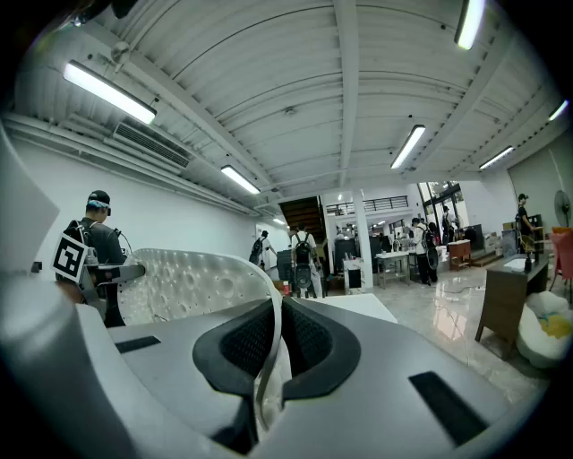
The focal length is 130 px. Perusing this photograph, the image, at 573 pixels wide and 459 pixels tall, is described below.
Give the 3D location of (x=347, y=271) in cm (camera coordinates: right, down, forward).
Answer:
(133.6, 89.6, 268.2)

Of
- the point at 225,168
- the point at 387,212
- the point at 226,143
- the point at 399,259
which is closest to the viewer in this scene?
the point at 226,143

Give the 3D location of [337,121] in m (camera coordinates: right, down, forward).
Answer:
(0.720, -1.502, 1.525)

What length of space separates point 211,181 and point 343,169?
111.68 inches

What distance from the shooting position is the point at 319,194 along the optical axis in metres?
3.588

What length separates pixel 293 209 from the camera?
444.5 cm

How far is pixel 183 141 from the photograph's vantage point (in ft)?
4.885

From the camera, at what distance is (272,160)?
2.373 meters

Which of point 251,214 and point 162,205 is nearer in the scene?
point 162,205

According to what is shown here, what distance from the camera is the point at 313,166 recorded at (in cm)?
268.7

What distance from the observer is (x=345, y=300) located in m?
1.319

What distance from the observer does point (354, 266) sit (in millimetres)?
2657

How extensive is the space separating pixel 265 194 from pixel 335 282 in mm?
3036

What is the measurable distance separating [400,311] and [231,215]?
14.636 ft

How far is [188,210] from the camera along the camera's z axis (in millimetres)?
2524

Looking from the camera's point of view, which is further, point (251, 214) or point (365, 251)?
point (251, 214)

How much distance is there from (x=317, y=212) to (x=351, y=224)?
130.2 cm
